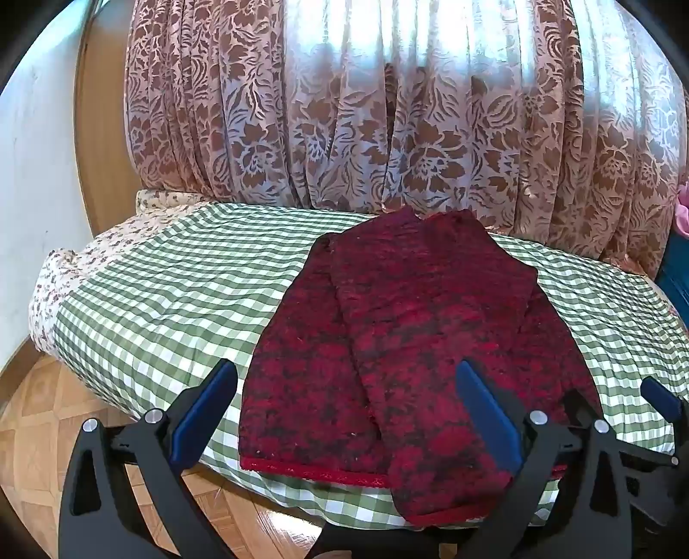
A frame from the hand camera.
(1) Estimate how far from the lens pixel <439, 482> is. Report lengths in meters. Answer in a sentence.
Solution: Pixel <439, 482> sits 0.125 m from the camera.
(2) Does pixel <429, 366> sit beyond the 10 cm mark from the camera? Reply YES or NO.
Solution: YES
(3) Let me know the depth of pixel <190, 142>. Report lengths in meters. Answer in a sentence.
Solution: The estimated depth of pixel <190, 142> from the camera is 0.617 m.
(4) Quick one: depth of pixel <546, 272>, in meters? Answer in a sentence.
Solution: The range from the camera to pixel <546, 272> is 0.433 m.
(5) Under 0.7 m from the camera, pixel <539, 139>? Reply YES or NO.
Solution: YES
